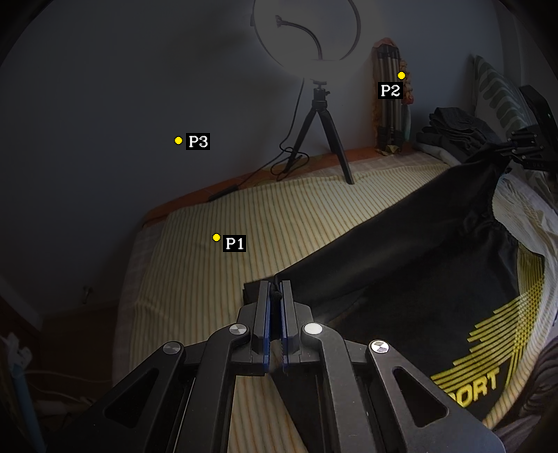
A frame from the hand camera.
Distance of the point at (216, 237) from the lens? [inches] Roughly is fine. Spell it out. thirteen inches
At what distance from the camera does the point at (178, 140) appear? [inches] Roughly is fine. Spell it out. sixteen inches
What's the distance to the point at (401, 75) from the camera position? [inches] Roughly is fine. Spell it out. thirteen inches
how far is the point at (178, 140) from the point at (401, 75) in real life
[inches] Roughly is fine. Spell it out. twenty-one inches
